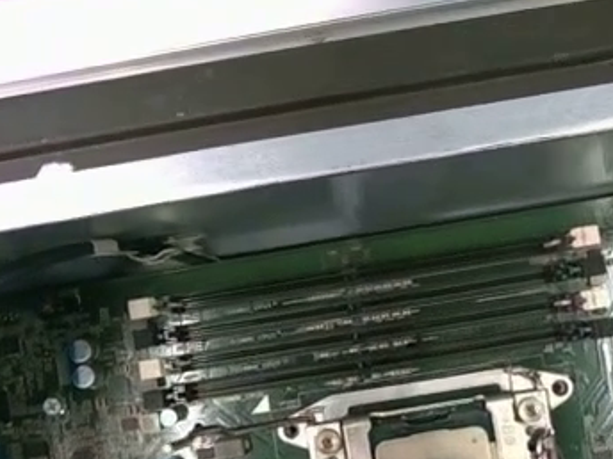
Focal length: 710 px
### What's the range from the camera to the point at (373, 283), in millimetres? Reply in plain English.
The camera sees the point at (373, 283) at a depth of 245 mm.

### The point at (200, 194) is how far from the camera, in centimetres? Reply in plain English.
The point at (200, 194) lies at roughly 10.2 cm from the camera.

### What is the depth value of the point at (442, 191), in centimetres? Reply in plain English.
The point at (442, 191) lies at roughly 19.0 cm from the camera.

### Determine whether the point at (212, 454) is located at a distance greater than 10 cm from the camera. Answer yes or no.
yes

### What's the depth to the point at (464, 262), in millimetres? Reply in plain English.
Measured from the camera, the point at (464, 262) is 243 mm away.

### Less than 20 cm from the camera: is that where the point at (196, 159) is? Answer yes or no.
yes

